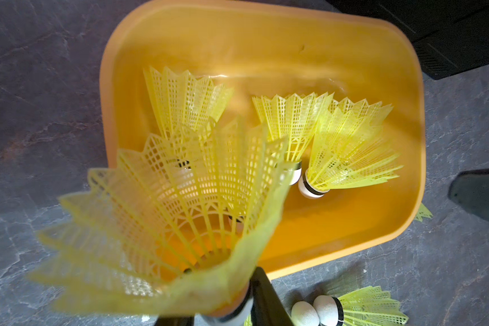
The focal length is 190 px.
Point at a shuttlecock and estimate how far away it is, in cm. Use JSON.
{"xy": [290, 115], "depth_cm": 14.6}
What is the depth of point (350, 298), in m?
0.212
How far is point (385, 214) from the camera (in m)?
0.177
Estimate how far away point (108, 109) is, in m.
0.097
